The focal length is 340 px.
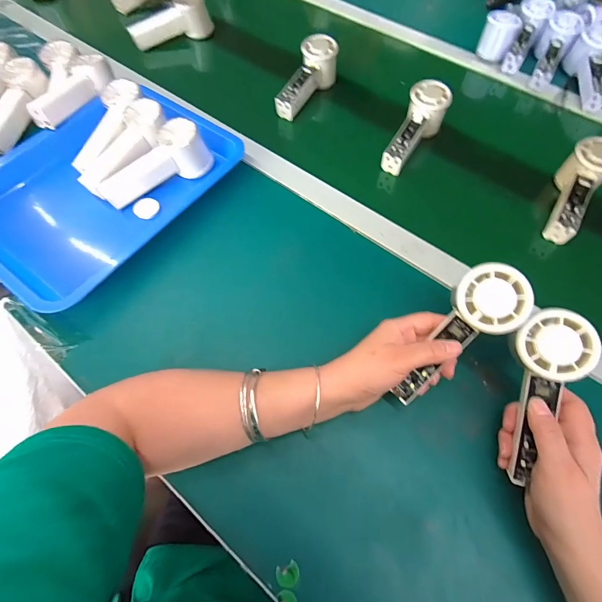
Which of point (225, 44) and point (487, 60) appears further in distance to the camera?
point (225, 44)

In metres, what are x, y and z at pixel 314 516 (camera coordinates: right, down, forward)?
(0.013, 0.196, 0.319)

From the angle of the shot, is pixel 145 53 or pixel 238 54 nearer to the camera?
pixel 145 53

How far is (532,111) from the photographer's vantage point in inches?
23.92

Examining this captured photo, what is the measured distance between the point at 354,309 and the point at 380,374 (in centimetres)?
17.3

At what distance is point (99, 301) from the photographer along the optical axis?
410 mm

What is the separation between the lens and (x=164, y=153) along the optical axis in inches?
17.71

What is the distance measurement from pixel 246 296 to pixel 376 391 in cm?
22.9

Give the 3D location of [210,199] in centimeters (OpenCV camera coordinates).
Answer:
(-12.5, -14.2, 47.6)

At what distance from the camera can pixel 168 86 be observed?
71.4 cm

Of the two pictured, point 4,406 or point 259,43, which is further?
point 259,43

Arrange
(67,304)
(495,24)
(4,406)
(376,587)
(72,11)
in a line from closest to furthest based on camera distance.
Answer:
1. (376,587)
2. (67,304)
3. (495,24)
4. (4,406)
5. (72,11)

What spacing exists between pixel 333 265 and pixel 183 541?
38.8cm

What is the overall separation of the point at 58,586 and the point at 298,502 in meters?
0.201

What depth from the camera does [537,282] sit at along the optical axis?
84.1 cm

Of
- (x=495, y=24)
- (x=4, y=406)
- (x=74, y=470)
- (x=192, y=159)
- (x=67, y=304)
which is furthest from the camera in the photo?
(x=4, y=406)

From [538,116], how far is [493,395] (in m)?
0.553

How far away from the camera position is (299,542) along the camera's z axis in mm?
311

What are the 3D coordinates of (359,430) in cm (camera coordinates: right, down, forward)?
(5.9, 12.9, 34.8)

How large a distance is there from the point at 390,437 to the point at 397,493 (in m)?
0.049

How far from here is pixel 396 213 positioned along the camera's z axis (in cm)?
59.6

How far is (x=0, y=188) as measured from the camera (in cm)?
47.5

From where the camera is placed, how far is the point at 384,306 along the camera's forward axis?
0.461 m
